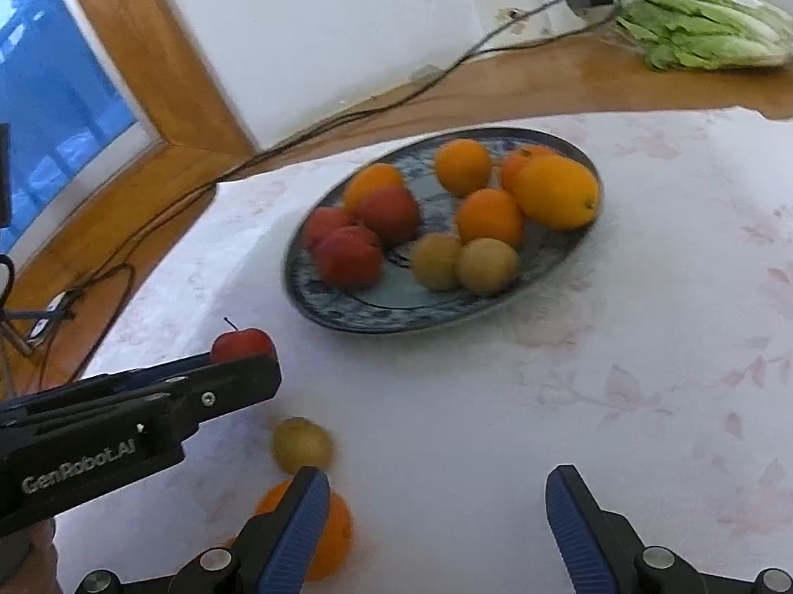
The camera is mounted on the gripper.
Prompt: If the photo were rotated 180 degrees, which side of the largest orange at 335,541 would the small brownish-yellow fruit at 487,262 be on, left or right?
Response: Left.

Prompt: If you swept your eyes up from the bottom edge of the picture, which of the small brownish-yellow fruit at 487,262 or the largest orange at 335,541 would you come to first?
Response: The largest orange.

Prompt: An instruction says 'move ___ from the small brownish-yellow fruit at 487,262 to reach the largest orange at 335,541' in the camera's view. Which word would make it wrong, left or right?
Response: Right.

